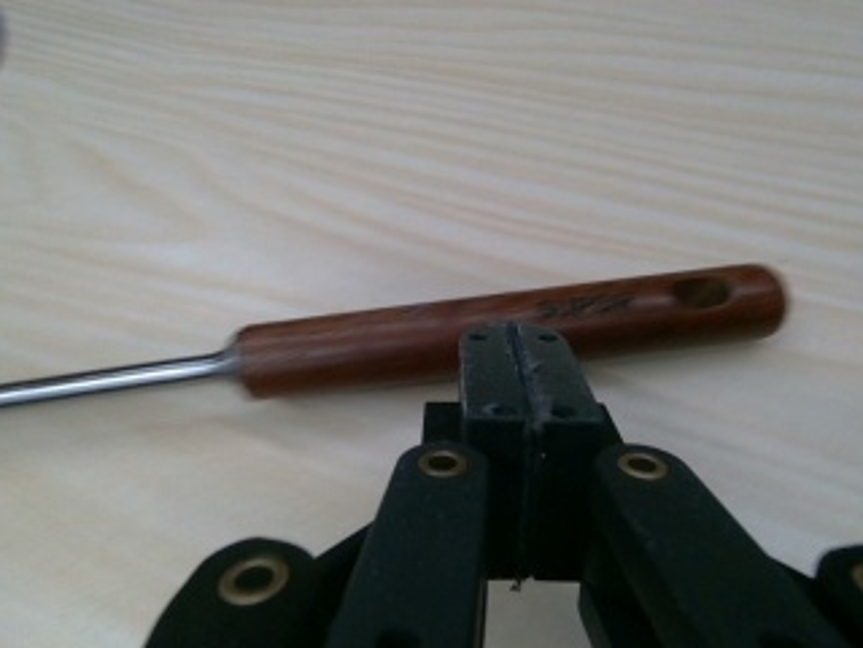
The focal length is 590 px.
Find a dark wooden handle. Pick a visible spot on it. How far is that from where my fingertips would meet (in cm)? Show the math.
Where the fingertips would meet: pixel (495, 358), depth ≈ 11.2 cm
Dark wooden handle: pixel (718, 303), depth ≈ 13.5 cm
Forward = object depth - fingertip depth = 13.5 - 11.2 = 2.3 cm
Right of the fingertips ≈ 5.4 cm
Down from the fingertips ≈ -1.1 cm
Total distance = √(forward² + right² + down²) = √(2.3² + 5.4² + (-1.1)²) = 6.0 cm
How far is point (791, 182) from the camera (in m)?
0.171
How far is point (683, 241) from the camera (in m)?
0.162
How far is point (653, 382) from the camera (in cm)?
14.1
